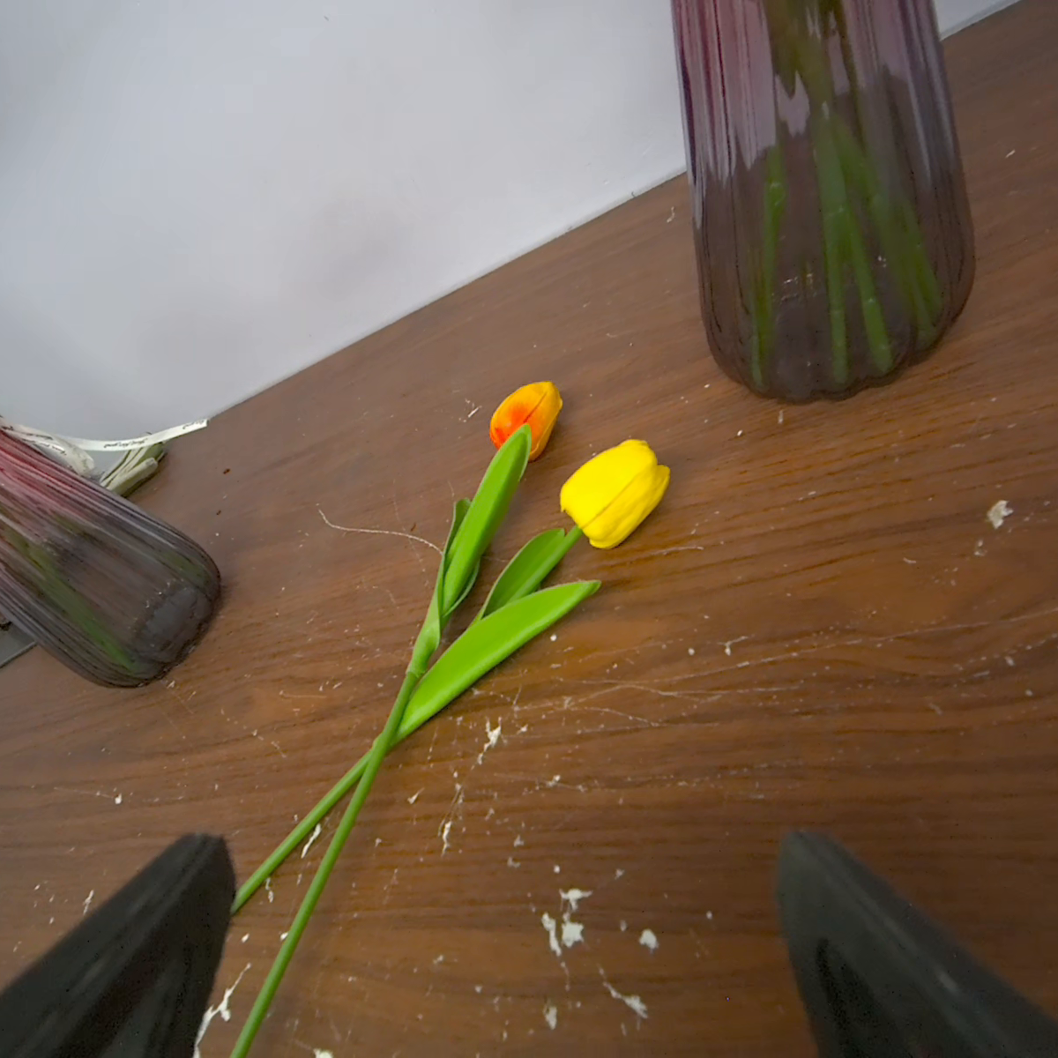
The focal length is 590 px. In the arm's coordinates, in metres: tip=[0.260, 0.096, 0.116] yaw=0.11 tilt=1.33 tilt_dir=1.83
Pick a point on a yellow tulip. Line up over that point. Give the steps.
Yellow tulip: at (614, 490)
Spot straight below the gripper: (681, 1011)
Offset right in the picture ~ 0.021 m (measured in the arm's xy plane; from this camera angle, the point appears left of the landing spot)
Offset up in the picture ~ 0.157 m
Picture right, in the arm's axes = (cos(yaw), sin(yaw)) = (cos(0.11), sin(0.11)) = (0.994, 0.110)
Picture up, in the arm's axes = (-sin(yaw), cos(yaw)) = (-0.110, 0.994)
Move = offset right * picture right + offset up * picture up = 0.021 * (0.994, 0.110) + 0.157 * (-0.110, 0.994) = (0.004, 0.158) m
Goal = tip + move = (0.260, 0.096) + (0.004, 0.158) = (0.264, 0.254) m
Length of the move = sqrt(0.004**2 + 0.158**2) = 0.158 m
Lined up before the move (within 0.02 m)? 0.158 >= 0.02, so no
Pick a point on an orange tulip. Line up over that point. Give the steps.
Orange tulip: at (526, 415)
Spot straight below the gripper: (681, 1011)
Offset right in the picture ~ -0.016 m
Offset up in the picture ~ 0.243 m
Picture right, in the arm's axes = (cos(yaw), sin(yaw)) = (cos(0.11), sin(0.11)) = (0.994, 0.110)
Picture up, in the arm's axes = (-sin(yaw), cos(yaw)) = (-0.110, 0.994)
Move = offset right * picture right + offset up * picture up = -0.016 * (0.994, 0.110) + 0.243 * (-0.110, 0.994) = (-0.043, 0.240) m
Goal = tip + move = (0.260, 0.096) + (-0.043, 0.240) = (0.217, 0.336) m
Length of the move = sqrt((-0.043)**2 + 0.240**2) = 0.244 m
Lined up before the move (within 0.02 m)? 0.244 >= 0.02, so no
